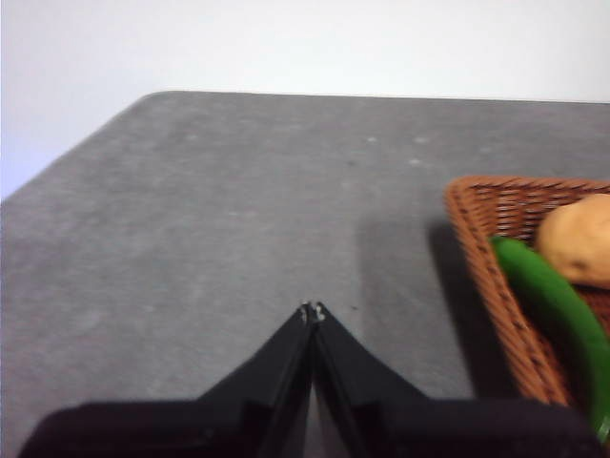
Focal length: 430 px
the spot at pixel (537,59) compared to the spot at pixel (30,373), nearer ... spot at pixel (30,373)
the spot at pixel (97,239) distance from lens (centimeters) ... 37.8
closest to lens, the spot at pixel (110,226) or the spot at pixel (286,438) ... spot at pixel (286,438)
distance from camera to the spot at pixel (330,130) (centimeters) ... 61.6
